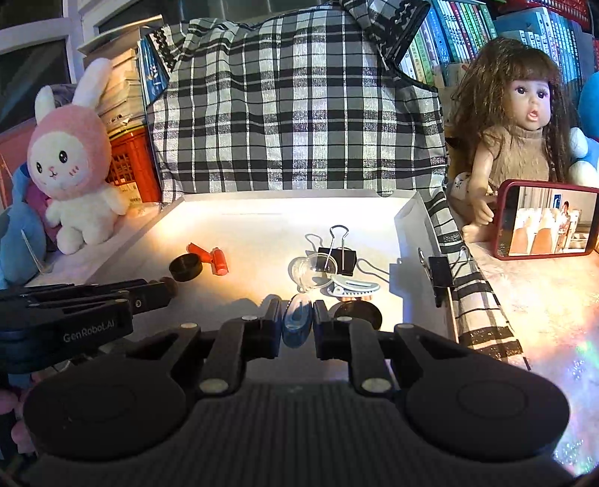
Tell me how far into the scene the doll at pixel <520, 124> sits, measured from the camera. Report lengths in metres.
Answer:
0.211 m
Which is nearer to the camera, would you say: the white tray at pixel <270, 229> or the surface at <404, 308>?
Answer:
the surface at <404, 308>
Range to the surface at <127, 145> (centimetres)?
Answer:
38.7 cm
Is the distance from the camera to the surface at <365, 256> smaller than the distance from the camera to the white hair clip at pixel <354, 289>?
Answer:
no
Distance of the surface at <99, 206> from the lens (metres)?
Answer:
0.362 m
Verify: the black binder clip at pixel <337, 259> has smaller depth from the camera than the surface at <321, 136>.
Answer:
yes
